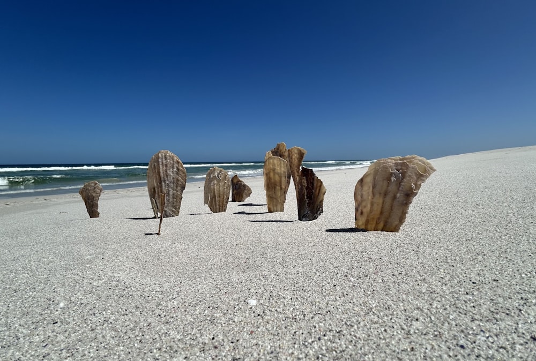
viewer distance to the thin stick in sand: 64.2 cm
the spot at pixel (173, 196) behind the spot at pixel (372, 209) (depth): 25.0 cm
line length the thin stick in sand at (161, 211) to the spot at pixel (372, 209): 41.3 cm
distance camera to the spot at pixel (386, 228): 55.4 cm
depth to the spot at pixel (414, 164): 55.5 cm
